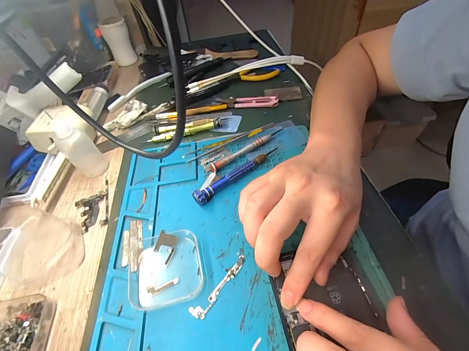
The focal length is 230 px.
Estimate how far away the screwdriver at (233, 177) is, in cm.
27.9
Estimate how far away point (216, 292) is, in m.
0.20
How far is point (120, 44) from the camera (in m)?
0.46
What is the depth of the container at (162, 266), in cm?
21.4
